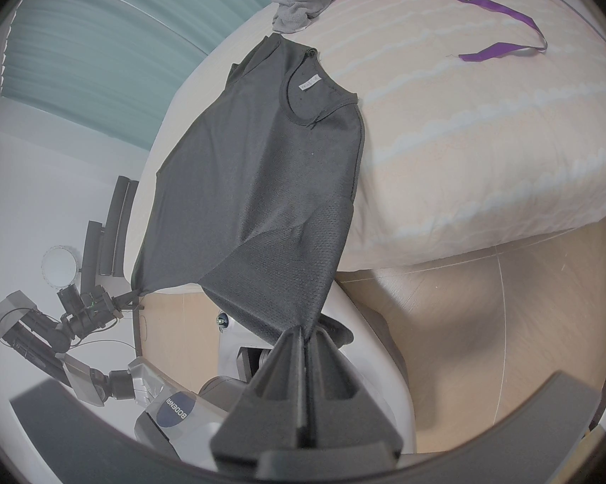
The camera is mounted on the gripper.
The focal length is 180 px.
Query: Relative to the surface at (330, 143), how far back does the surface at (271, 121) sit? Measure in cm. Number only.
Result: 5.2
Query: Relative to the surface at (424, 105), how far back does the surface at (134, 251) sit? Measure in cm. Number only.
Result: 44.8
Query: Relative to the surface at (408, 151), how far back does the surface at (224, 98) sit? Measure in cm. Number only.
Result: 19.1
